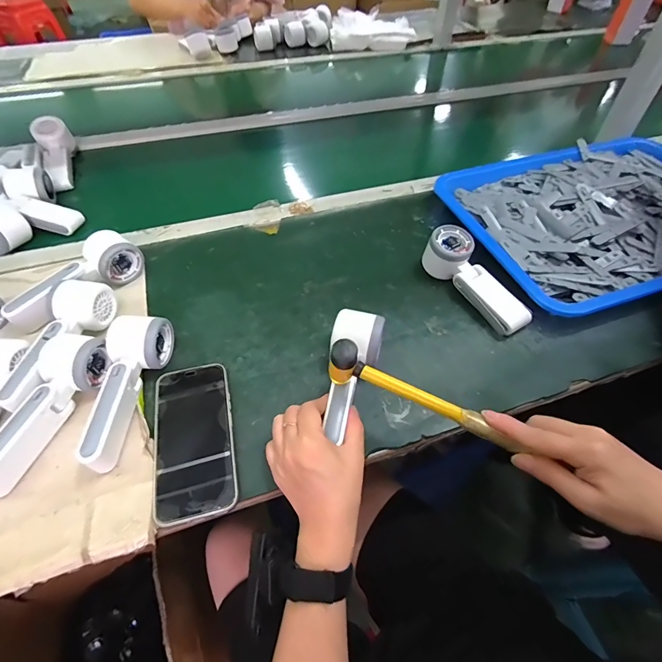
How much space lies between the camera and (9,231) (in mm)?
551

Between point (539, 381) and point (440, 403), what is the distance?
0.173 metres

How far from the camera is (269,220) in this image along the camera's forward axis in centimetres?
61.7

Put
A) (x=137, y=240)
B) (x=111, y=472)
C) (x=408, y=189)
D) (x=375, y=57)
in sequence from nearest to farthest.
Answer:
(x=111, y=472) → (x=137, y=240) → (x=408, y=189) → (x=375, y=57)

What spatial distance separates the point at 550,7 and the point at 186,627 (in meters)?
2.212

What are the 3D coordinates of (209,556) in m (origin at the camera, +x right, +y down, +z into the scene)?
(-0.166, 0.309, 0.519)

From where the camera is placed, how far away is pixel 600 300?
476mm

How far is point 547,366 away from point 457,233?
0.206 meters

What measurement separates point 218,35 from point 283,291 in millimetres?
1016

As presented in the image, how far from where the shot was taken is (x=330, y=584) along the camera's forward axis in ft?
0.964

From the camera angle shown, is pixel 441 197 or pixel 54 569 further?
pixel 441 197

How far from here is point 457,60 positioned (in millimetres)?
1851

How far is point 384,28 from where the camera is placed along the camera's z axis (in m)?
1.131

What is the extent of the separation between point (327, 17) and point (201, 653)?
5.455ft

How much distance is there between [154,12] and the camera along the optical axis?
1.215 meters

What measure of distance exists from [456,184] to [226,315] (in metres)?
0.442

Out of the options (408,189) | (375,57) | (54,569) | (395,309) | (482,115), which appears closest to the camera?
(54,569)

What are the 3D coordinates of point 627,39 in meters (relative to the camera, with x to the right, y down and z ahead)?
(0.940, -0.925, 1.206)

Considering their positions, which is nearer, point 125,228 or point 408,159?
point 125,228

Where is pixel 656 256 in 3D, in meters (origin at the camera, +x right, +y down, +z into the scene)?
(0.454, -0.104, 0.529)

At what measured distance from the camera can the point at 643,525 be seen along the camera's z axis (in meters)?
0.271

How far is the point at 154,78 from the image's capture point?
3.444 feet

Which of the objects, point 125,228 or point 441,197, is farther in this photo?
point 125,228
